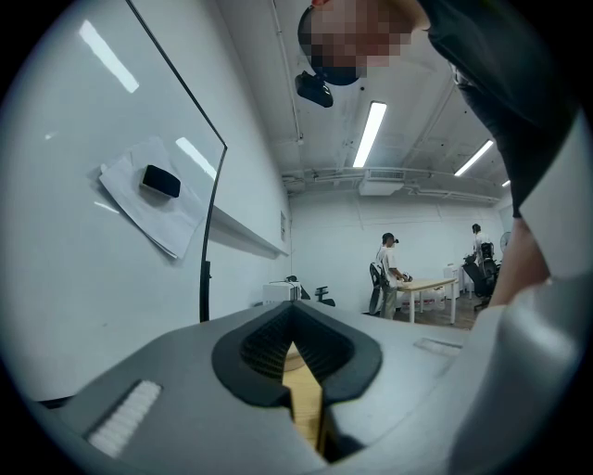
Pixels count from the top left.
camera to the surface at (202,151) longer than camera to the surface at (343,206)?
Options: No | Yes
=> No
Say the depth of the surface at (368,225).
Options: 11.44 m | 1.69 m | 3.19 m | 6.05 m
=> 3.19 m
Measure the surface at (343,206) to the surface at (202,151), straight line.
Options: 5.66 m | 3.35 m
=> 3.35 m
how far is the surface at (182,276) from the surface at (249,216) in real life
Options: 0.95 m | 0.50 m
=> 0.95 m
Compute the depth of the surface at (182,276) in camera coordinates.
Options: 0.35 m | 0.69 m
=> 0.35 m
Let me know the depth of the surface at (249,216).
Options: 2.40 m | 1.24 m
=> 1.24 m
